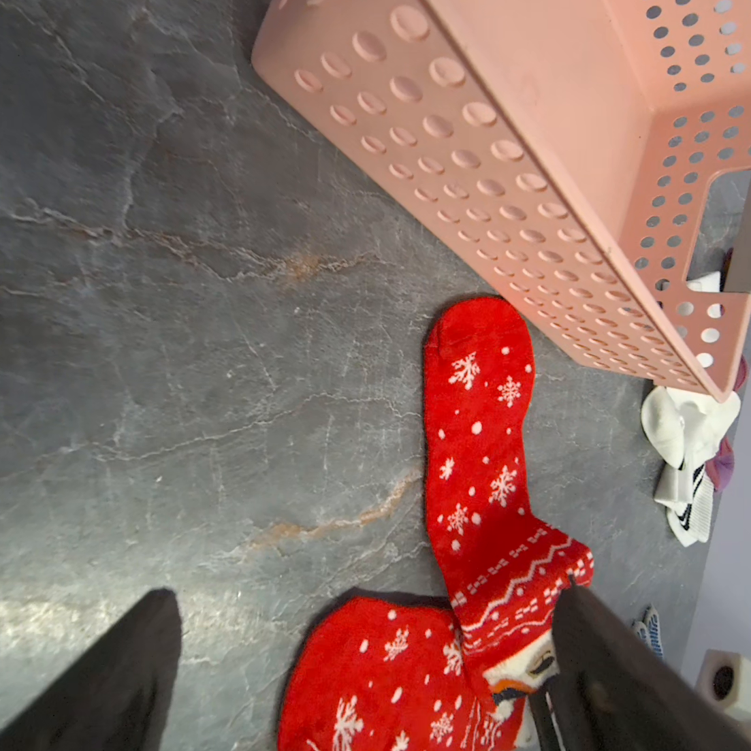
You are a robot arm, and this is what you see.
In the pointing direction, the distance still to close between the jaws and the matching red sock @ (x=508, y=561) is 0.103 metres.
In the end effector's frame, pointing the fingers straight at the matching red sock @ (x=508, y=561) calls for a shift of 0.078 metres right and 0.107 metres down.
